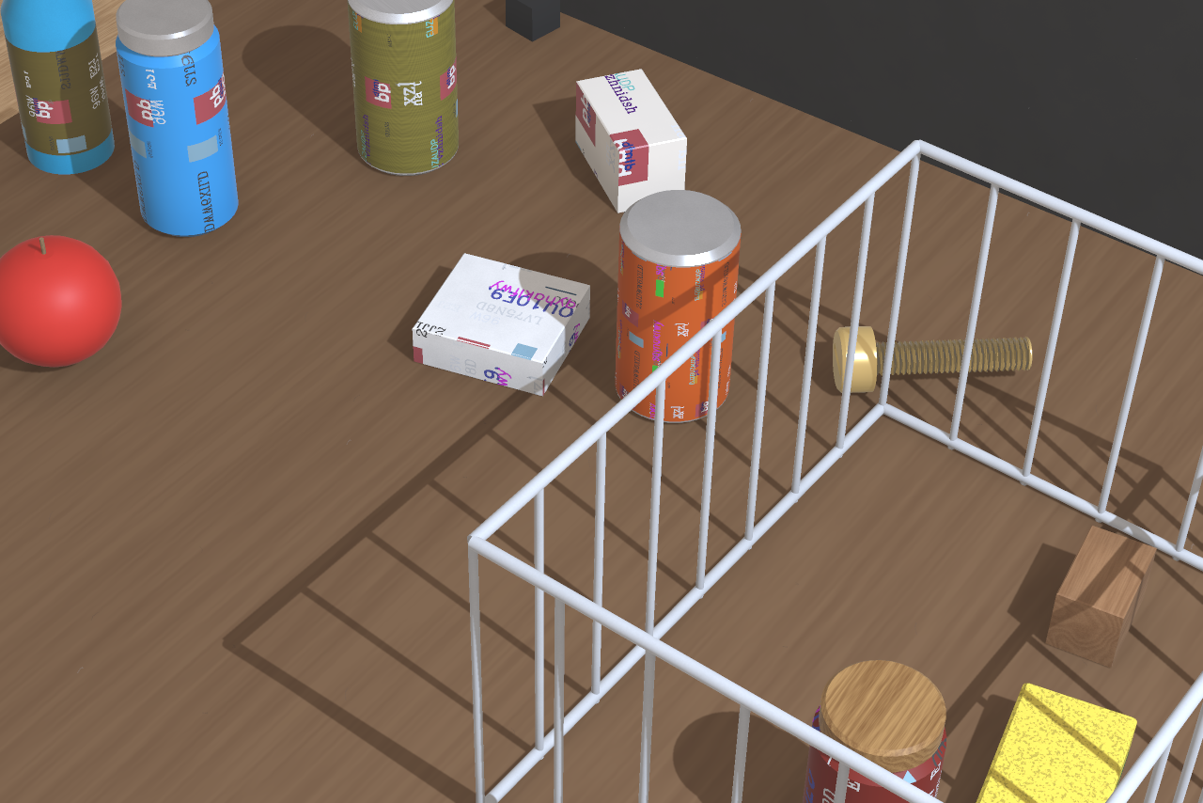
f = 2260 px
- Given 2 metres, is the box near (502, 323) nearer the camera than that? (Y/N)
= Y
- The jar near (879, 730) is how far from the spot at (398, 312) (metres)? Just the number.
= 0.48
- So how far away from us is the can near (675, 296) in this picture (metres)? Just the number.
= 1.22
